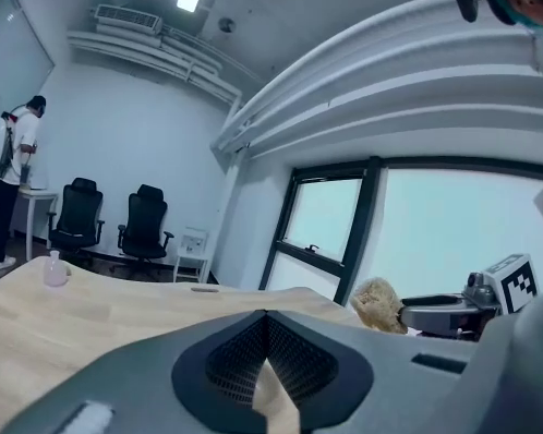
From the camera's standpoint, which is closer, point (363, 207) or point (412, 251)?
point (412, 251)

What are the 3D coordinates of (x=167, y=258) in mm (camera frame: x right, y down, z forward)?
(-1509, 591, 2082)

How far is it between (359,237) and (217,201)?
6.833 feet

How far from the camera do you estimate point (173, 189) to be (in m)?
2.111

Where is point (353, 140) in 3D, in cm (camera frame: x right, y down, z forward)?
(58.3, -55.3, 105.8)

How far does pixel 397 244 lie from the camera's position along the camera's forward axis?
94.8 cm

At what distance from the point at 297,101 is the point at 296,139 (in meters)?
0.486

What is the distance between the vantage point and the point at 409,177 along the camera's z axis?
97.6 centimetres

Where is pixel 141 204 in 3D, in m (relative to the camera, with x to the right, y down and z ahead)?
(-1.638, -0.185, 1.746)

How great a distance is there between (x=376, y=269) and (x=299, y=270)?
2.347ft

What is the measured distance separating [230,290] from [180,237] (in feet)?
6.276

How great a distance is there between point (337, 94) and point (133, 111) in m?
2.483

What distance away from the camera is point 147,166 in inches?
73.34

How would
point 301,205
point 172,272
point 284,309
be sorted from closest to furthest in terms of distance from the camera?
point 284,309, point 301,205, point 172,272

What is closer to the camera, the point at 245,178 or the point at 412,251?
the point at 412,251

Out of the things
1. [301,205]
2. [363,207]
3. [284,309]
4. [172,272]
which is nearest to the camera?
[284,309]

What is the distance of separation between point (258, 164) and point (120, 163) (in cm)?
184.9

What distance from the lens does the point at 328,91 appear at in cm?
91.8

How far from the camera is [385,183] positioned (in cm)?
110.4

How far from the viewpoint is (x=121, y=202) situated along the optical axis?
1685mm

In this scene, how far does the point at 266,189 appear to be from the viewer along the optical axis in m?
1.792

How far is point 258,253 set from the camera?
69.97 inches

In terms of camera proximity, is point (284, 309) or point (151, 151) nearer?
point (284, 309)
